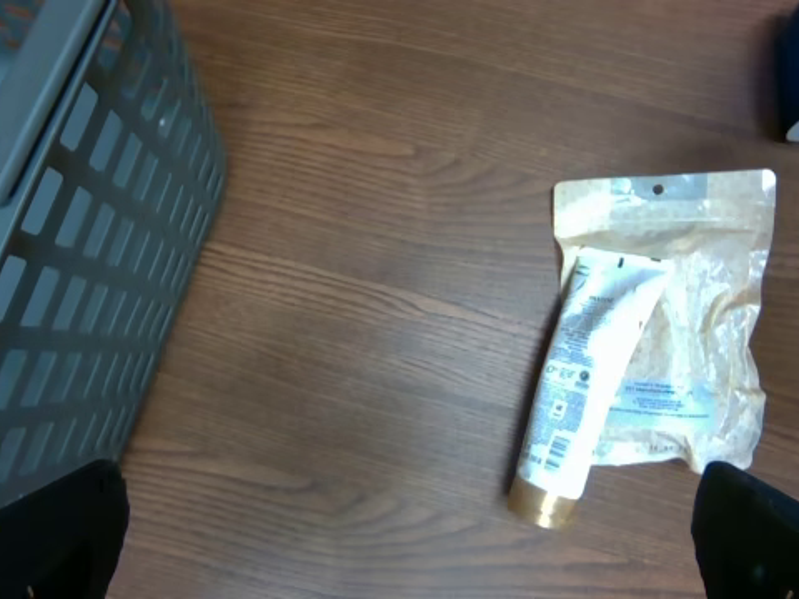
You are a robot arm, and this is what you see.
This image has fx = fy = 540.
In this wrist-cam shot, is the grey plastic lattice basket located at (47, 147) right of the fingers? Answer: No
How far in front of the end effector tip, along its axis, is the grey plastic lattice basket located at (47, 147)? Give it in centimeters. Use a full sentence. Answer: Along the gripper's pointing direction, the grey plastic lattice basket located at (47, 147) lies ahead of the fingertips by 12.3 centimeters.
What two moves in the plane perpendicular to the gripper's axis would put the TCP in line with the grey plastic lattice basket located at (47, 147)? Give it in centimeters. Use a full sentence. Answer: In the gripper's frame, pointing the fingers straight at the grey plastic lattice basket located at (47, 147) calls for a shift of 12.6 centimeters left and 3.8 centimeters up.
